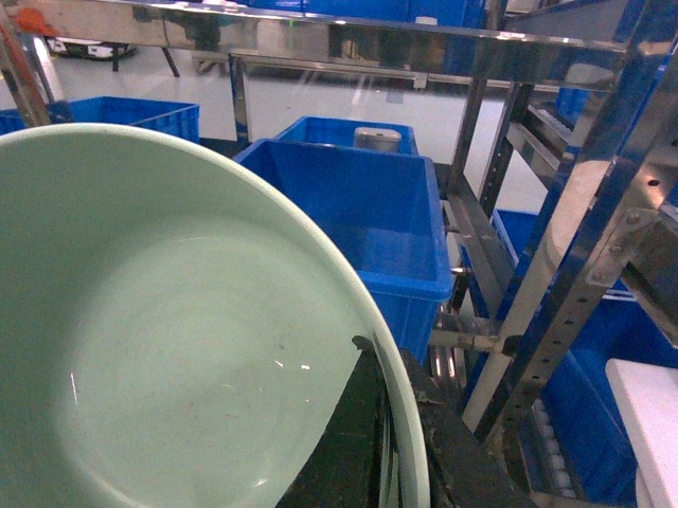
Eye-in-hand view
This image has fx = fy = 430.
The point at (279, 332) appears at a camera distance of 11 centimeters.
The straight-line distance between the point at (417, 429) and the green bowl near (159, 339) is 8 centimeters.
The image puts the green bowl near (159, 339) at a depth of 11 centimeters.
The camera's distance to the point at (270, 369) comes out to 11 centimeters.
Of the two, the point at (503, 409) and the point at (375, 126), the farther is the point at (375, 126).
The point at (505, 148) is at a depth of 125 centimeters.
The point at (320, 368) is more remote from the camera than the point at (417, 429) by 3 centimeters.
